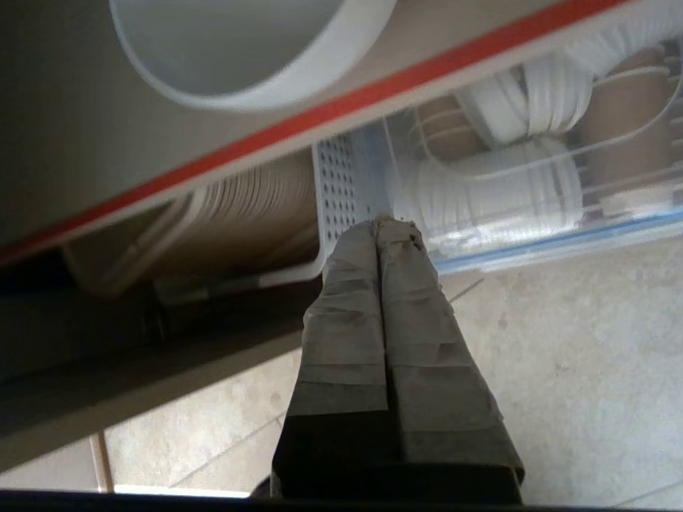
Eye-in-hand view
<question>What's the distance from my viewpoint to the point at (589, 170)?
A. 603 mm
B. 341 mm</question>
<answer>B</answer>
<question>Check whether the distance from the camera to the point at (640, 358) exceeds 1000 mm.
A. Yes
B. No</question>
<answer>B</answer>
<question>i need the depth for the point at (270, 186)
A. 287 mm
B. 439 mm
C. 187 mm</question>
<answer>B</answer>
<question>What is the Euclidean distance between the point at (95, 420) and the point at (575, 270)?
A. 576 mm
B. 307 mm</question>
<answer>A</answer>
